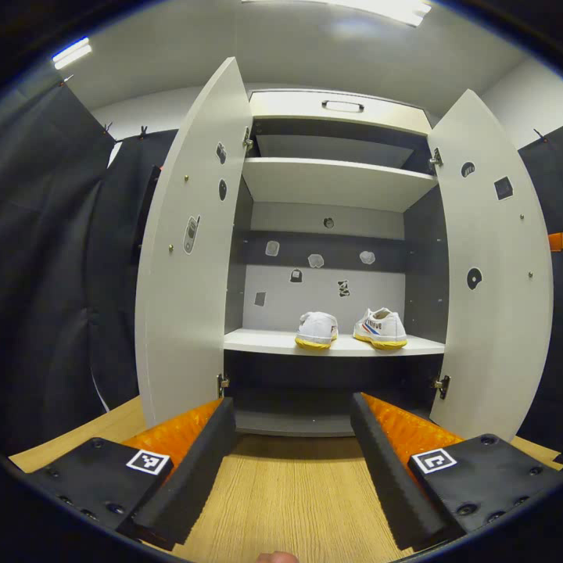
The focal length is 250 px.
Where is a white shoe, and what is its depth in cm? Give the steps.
Pixel: (319, 325)
Edge pixels: (297, 330), (337, 330)
Size in pixels = 337 - 297 = 40 px
Actual size ≈ 7.3 cm
Depth = focal length · actual size / size in pixels = 250 · 7.3 / 40 = 45.6 cm
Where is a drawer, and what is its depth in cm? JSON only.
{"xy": [281, 104], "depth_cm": 48.8}
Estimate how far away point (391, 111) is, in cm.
47.3
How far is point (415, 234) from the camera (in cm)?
64.7
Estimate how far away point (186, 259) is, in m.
0.294
